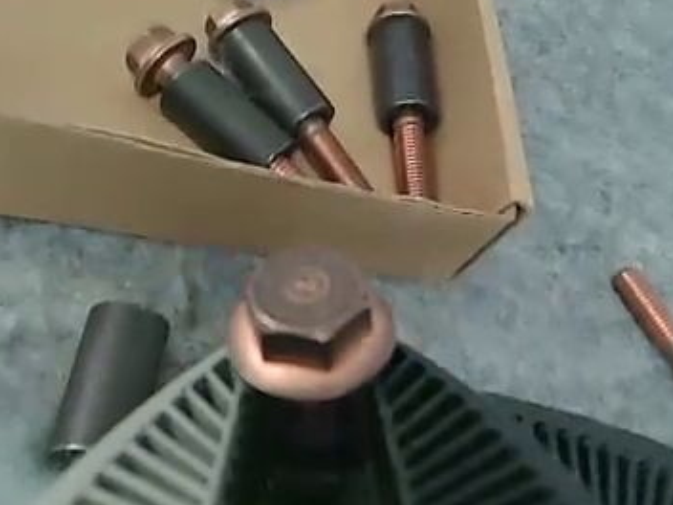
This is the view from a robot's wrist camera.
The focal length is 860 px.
**Depth comparison between the loose sleeve near [109, 375] and the copper bolt near [312, 324]: which is farther?**
I'd go with the loose sleeve.

**how wide the copper bolt near [312, 324] is? No need to be exact.**
0.02 metres

**Please compute the straight-line distance between the loose sleeve near [109, 375] and the copper bolt near [312, 324]. No need to be exact.**
I'd say 0.06 metres.

